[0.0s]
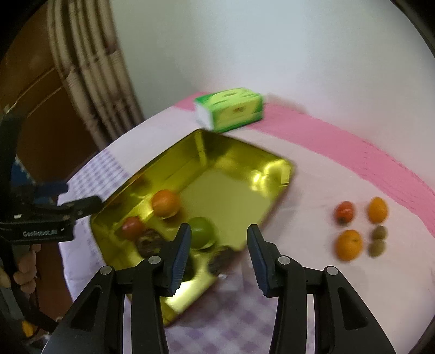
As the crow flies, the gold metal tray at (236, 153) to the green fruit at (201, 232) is 14.0 centimeters.
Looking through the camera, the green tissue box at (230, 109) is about 31.1 centimeters away.
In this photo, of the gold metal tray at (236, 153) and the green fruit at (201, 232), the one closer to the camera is the green fruit.
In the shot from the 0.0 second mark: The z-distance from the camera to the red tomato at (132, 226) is 18.7 centimeters.
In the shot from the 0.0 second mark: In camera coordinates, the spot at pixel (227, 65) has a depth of 41.7 centimeters.
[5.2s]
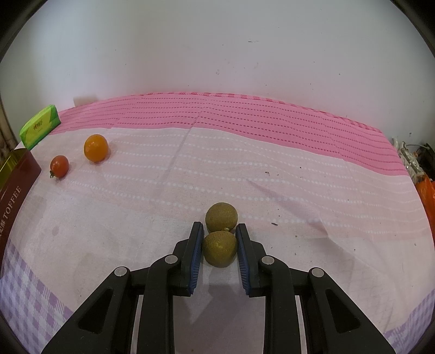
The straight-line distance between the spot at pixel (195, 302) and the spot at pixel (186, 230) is 5.7 centimeters.
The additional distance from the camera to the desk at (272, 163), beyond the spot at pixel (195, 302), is 8.9 centimeters.
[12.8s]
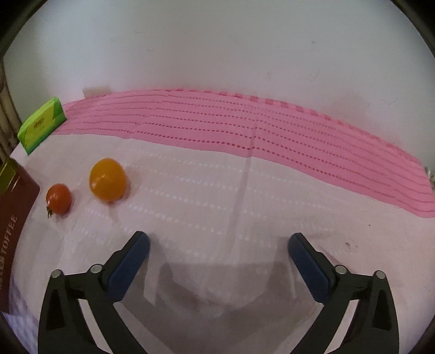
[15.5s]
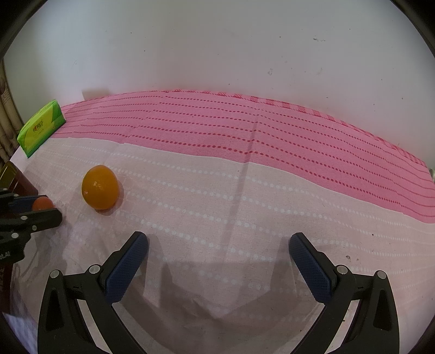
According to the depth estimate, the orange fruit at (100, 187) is 10.6 centimeters from the camera.
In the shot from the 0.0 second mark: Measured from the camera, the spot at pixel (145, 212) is 22.9 centimeters away.
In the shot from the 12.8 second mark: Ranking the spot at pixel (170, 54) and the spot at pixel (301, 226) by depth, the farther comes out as the spot at pixel (170, 54).
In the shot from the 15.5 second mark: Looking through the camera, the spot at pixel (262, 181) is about 14.1 centimeters away.
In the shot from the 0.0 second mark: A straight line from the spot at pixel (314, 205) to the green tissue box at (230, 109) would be 23.5 centimeters long.
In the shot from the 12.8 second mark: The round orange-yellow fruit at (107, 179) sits 11.1 centimeters from the camera.
